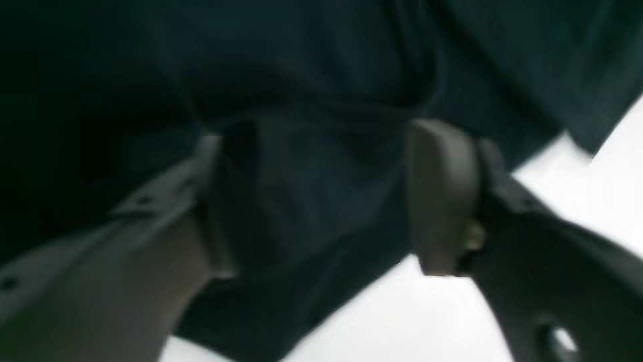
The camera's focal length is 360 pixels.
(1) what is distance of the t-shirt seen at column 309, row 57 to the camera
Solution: 17.1 cm
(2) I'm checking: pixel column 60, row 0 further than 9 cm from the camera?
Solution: yes
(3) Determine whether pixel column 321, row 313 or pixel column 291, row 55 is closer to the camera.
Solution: pixel column 291, row 55
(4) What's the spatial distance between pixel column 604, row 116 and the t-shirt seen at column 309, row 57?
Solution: 17.0 cm
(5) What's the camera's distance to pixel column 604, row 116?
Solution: 19.4 cm
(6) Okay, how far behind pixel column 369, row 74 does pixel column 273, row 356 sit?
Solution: 2.7 cm
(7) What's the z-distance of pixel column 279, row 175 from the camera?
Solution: 18.1 cm
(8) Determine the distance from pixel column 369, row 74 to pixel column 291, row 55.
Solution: 3.9 cm
